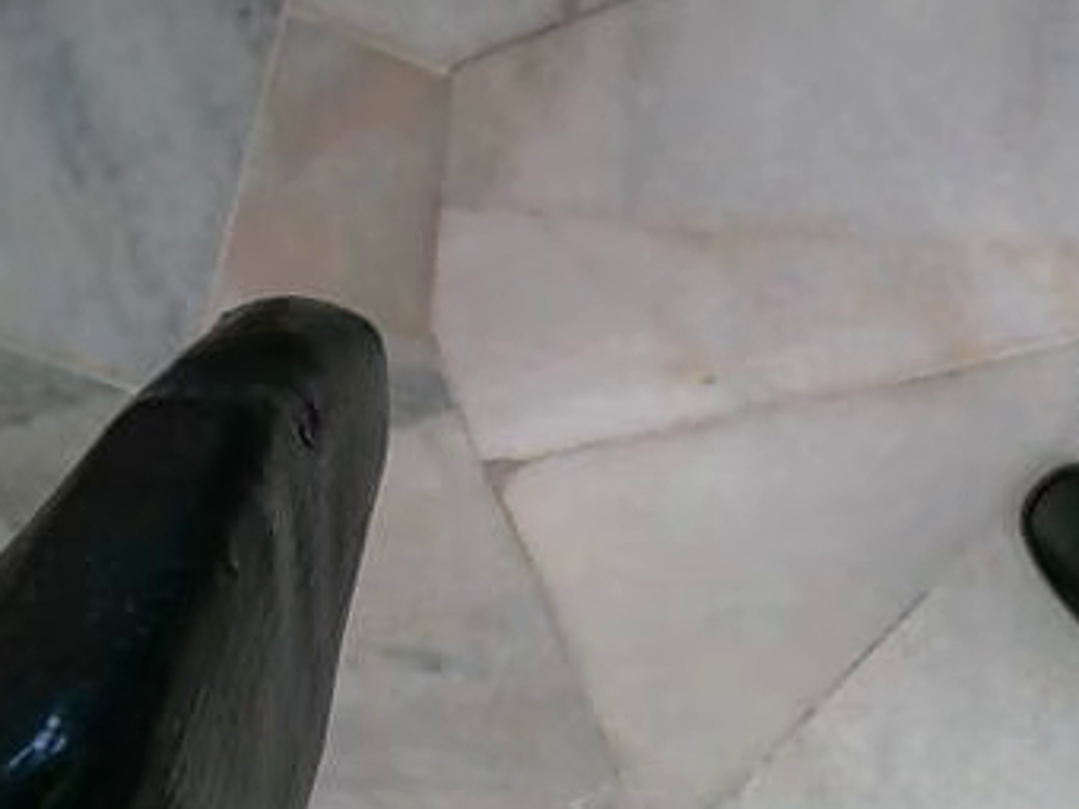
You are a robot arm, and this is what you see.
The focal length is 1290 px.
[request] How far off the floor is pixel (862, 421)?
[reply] 0.0 cm
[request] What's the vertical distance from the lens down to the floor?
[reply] 69.3 cm
